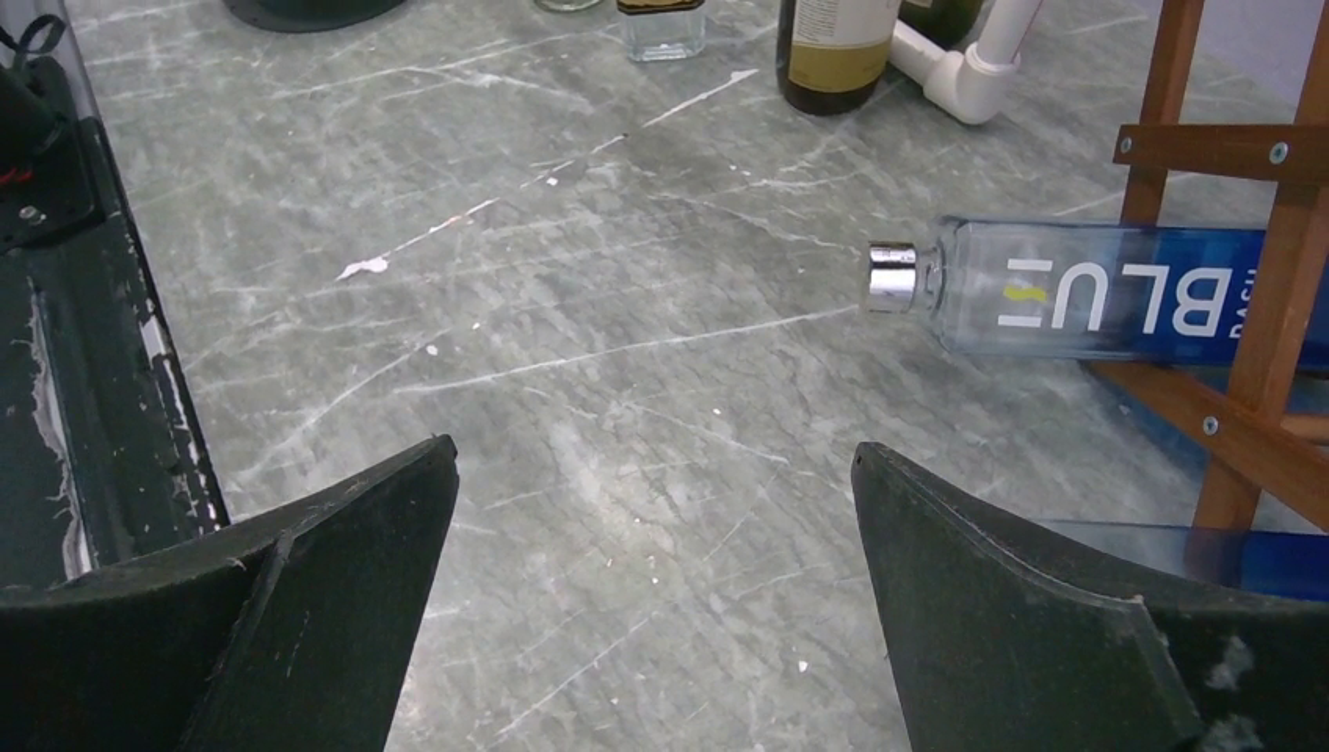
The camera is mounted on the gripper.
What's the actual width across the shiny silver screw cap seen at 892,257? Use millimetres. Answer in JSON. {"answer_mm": 23}
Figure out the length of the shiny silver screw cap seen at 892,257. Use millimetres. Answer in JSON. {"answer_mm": 33}
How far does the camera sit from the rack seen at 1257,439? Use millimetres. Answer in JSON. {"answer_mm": 248}
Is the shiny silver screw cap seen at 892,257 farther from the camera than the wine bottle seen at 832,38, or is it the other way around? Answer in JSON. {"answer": "wine bottle"}
